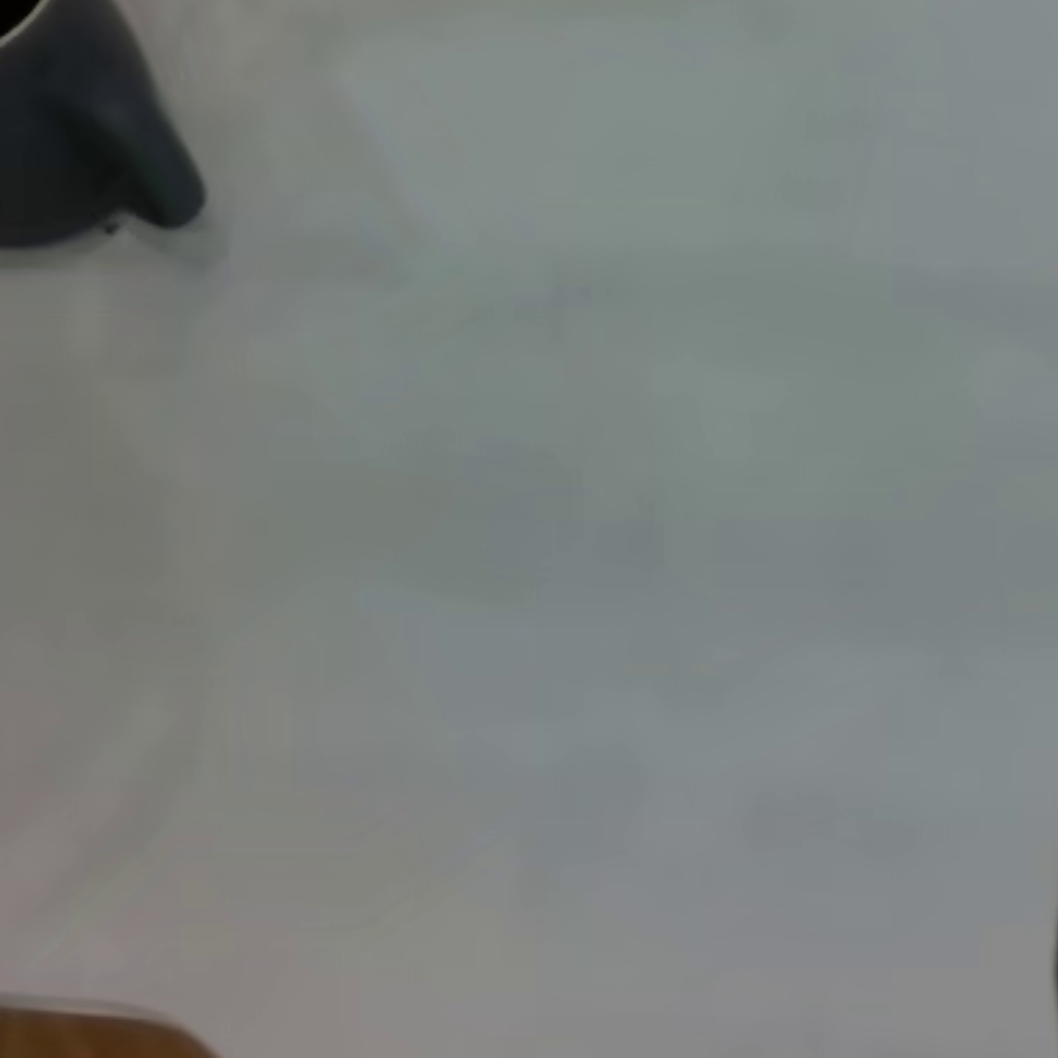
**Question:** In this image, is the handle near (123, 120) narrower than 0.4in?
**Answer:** No.

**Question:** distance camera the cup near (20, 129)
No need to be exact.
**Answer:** 19in.

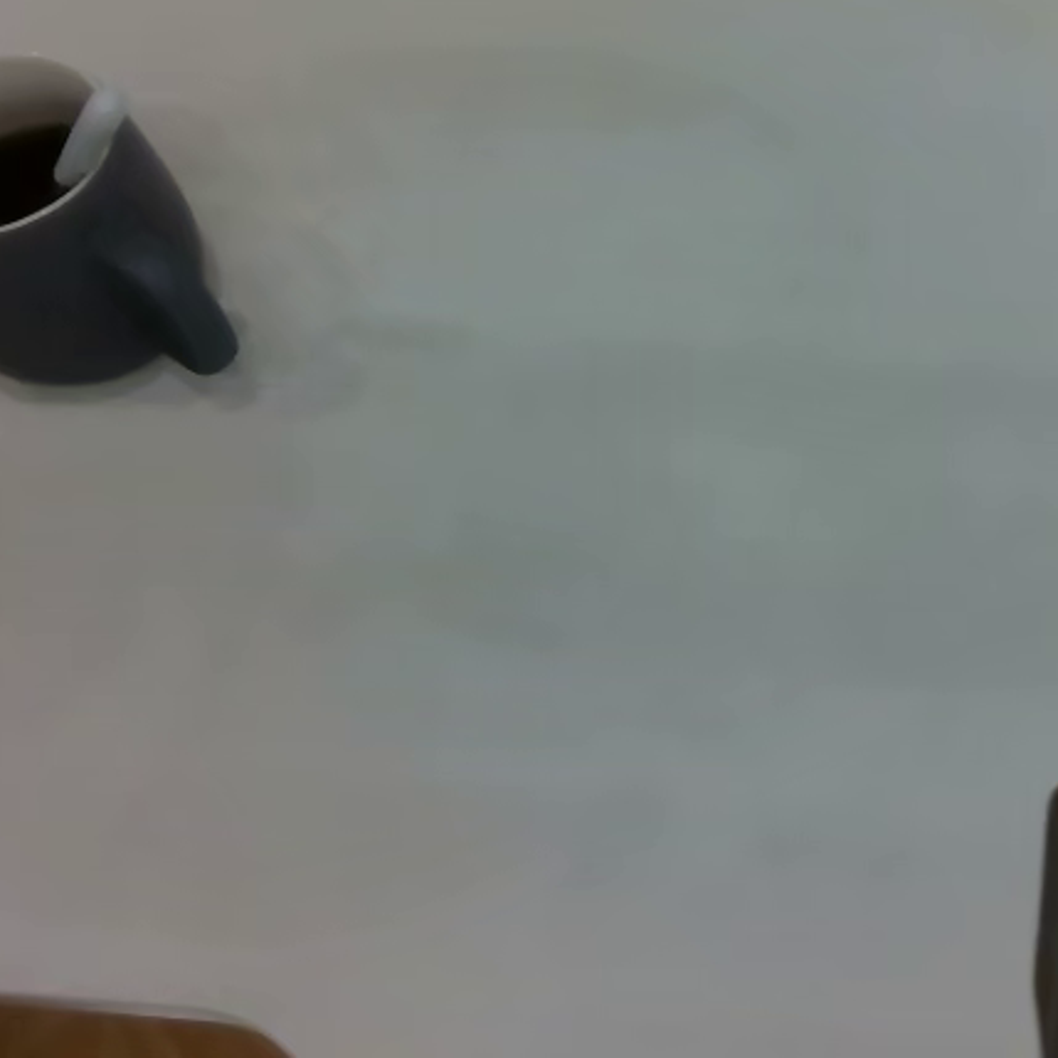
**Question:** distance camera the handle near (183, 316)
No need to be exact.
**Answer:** 20in.

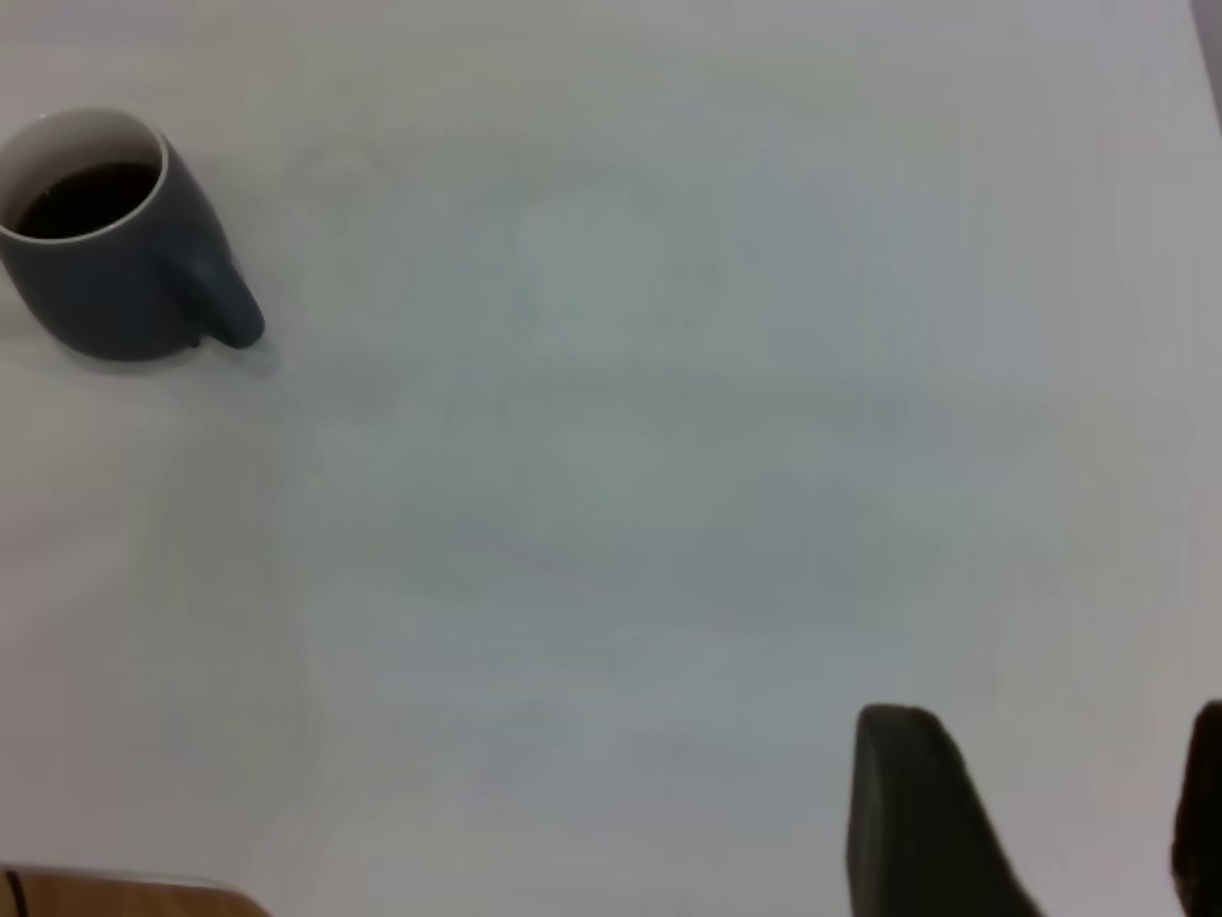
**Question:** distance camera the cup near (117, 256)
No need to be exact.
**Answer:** 18in.

